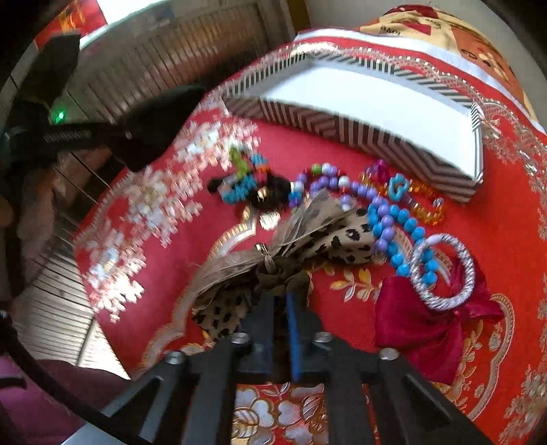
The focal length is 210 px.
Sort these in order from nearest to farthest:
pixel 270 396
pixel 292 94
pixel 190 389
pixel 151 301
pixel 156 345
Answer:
pixel 190 389
pixel 270 396
pixel 156 345
pixel 151 301
pixel 292 94

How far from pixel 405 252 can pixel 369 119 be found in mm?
168

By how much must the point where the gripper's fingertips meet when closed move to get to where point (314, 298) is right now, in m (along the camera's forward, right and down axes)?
(0.010, 0.025, 0.002)

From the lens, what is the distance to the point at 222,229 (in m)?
0.181

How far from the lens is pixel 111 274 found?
0.193m

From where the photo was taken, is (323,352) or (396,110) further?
(396,110)

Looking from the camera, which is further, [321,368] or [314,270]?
[314,270]

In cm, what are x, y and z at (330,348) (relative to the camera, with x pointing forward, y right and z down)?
(7.1, 2.1, 4.0)

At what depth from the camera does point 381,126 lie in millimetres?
194

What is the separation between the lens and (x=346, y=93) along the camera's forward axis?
23.7 centimetres

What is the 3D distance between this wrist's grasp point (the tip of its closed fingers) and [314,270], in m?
0.036

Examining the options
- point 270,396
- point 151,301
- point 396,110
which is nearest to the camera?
point 270,396

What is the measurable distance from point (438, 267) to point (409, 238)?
3.4 centimetres

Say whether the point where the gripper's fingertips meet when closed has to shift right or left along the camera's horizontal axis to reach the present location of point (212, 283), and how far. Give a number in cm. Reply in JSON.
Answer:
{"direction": "left", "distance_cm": 4.6}

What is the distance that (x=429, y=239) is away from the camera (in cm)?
12.1

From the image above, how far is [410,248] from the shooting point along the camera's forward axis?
0.136 m

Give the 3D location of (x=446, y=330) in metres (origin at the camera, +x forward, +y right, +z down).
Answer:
(0.089, 0.105, 0.054)

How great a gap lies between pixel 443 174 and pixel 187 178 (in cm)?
26.2

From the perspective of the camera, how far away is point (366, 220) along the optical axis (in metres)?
0.127

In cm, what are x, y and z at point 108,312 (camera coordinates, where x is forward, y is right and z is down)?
(17.1, -18.7, 7.8)

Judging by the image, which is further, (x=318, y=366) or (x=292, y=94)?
(x=292, y=94)

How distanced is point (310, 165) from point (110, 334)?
0.274m

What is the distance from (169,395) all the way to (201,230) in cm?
15.5

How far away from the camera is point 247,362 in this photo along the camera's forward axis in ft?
0.228

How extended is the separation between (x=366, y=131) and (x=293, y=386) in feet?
0.686

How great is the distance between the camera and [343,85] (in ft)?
0.820

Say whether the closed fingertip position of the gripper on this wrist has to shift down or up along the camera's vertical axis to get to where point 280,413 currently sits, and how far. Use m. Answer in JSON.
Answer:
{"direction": "down", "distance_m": 0.078}
